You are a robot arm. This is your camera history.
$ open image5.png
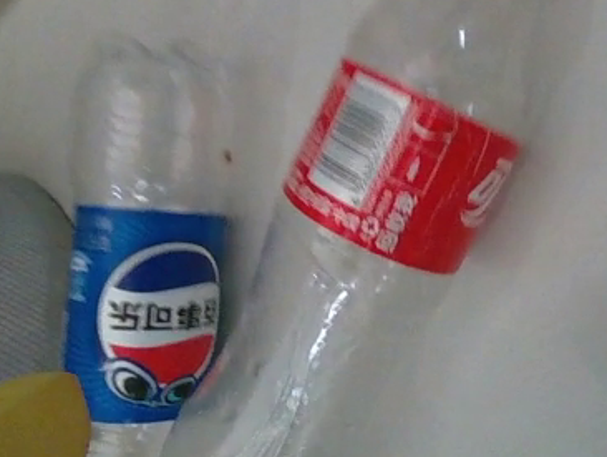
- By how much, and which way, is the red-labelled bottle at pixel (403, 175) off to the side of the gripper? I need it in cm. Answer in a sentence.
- It comes to 0.1 centimeters left.
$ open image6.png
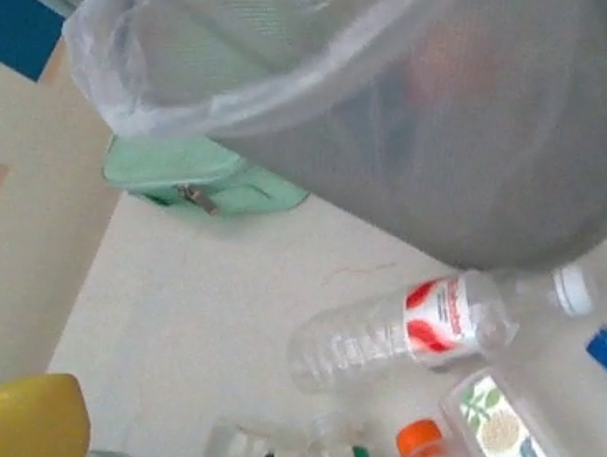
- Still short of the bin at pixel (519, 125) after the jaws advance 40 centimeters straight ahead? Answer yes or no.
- No.
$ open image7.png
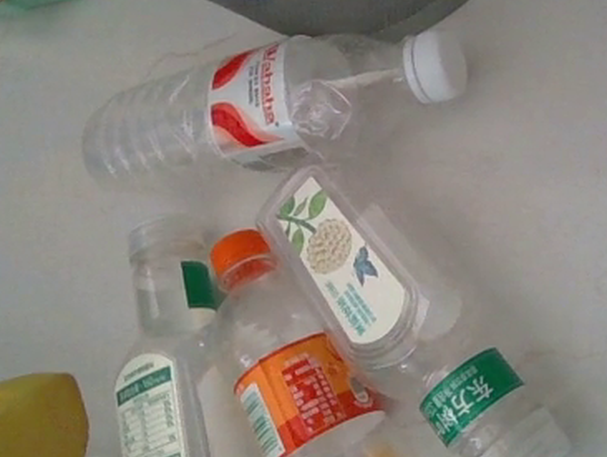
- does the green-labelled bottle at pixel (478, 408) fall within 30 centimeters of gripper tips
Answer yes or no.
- Yes.
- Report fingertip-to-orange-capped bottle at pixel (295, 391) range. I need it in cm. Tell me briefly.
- About 19.3 centimeters from the orange-capped bottle at pixel (295, 391).
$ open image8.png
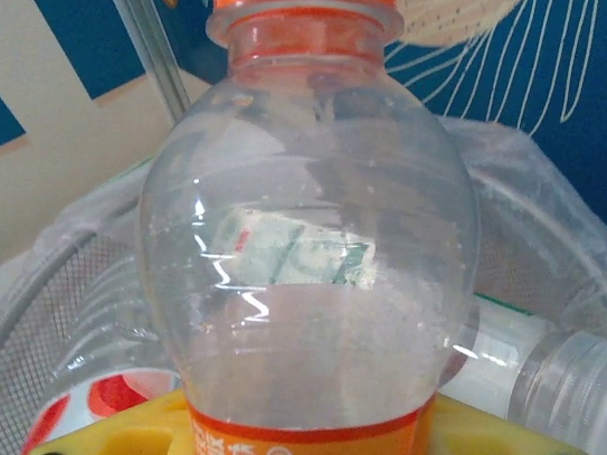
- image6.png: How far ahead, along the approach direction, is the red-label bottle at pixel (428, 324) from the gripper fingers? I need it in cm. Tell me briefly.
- About 26.7 centimeters along the axis.
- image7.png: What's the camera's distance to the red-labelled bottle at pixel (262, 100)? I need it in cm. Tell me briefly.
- Approximately 30.2 centimeters.
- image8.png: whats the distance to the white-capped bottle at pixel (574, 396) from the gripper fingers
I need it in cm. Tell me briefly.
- Something like 8.4 centimeters.
